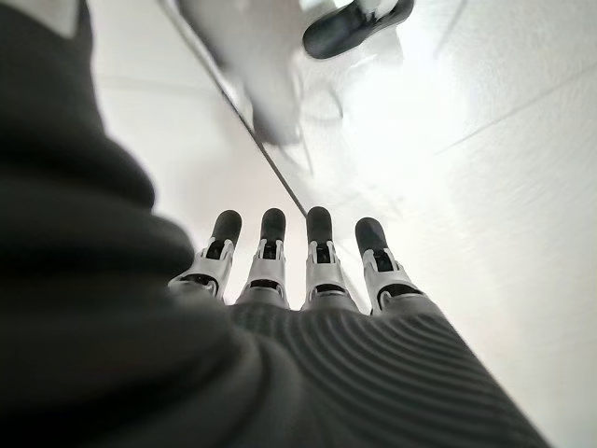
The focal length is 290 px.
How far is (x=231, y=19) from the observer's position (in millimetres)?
554

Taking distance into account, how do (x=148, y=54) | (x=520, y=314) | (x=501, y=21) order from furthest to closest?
(x=520, y=314) → (x=501, y=21) → (x=148, y=54)

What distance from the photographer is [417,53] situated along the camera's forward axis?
1.668 ft

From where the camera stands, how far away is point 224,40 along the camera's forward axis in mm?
564

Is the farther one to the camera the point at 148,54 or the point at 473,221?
the point at 473,221

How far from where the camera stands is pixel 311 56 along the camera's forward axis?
1.780 feet

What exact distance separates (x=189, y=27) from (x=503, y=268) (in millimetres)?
770

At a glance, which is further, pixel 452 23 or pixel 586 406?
pixel 586 406

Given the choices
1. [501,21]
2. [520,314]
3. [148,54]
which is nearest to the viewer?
[148,54]

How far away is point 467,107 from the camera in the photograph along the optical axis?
20.36 inches

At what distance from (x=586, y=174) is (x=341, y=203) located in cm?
40.8

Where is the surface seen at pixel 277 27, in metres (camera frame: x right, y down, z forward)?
(-0.001, -0.326, 0.543)

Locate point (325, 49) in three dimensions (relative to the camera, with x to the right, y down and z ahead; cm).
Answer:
(8.0, -26.7, 50.6)

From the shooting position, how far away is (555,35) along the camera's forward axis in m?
0.461

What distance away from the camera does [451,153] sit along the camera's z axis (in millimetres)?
546

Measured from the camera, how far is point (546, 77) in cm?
48.1

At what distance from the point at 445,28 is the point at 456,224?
1.143 feet

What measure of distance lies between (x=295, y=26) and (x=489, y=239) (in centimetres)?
54.5

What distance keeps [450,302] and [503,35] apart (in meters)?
0.504

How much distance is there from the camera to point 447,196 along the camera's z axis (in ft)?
1.879

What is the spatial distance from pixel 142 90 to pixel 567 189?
68.9cm

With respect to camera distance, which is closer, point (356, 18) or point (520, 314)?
point (356, 18)

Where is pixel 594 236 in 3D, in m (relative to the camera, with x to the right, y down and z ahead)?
(0.570, 0.054, 0.540)
